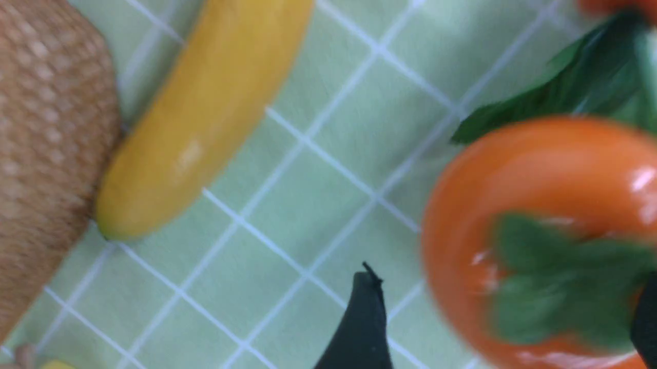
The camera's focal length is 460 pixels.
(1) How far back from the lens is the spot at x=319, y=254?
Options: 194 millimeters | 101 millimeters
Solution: 194 millimeters
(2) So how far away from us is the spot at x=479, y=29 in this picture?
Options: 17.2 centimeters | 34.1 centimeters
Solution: 17.2 centimeters
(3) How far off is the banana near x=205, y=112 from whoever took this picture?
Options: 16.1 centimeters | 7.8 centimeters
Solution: 16.1 centimeters
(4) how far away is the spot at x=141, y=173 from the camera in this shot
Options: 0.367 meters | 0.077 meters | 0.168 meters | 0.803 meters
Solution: 0.168 meters
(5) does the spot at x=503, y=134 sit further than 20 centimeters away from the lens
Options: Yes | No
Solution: No
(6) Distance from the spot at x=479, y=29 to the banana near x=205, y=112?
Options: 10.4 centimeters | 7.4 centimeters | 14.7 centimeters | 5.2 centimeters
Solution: 10.4 centimeters
